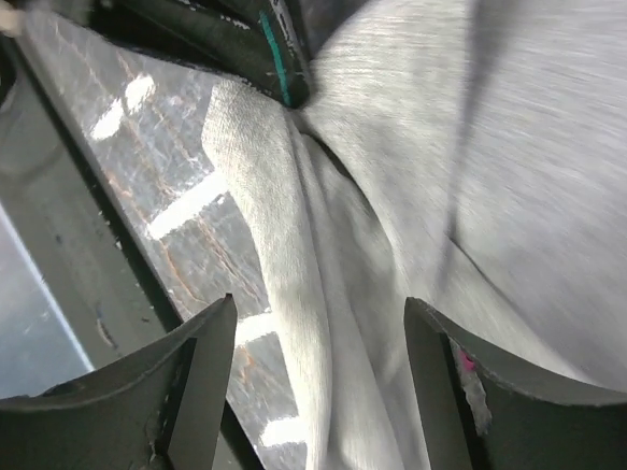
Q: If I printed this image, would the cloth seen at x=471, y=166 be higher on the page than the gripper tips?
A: Yes
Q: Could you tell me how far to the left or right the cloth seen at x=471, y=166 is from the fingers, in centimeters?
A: Right: 5.7 cm
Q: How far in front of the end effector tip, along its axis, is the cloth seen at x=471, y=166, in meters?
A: About 0.045 m
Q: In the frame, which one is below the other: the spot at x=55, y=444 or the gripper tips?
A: The spot at x=55, y=444
